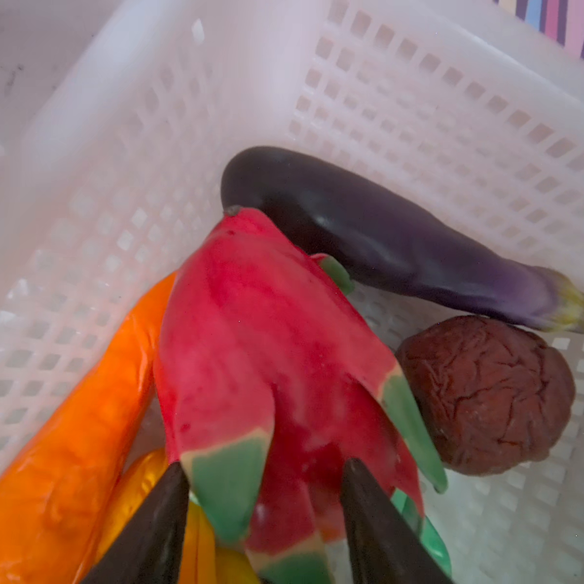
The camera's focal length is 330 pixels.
versus the pink dragon fruit at (252, 354), is the purple eggplant farther or closer in camera depth? Farther
Toward the wrinkled brown ball in the image: is the purple eggplant moved up or down? Down
If the robot picked up the pink dragon fruit at (252, 354), which way would it have to carry it in the image to reach the purple eggplant, down or up? Up
To get the pink dragon fruit at (252, 354) over to the purple eggplant, would it have to go right or left in the image? Right
Seen from the wrist camera, is moving the pink dragon fruit at (252, 354) toward the wrinkled brown ball a move to the right or to the left? Right
Depth relative to the camera, the pink dragon fruit at (252, 354) vs the wrinkled brown ball: closer or farther? Closer
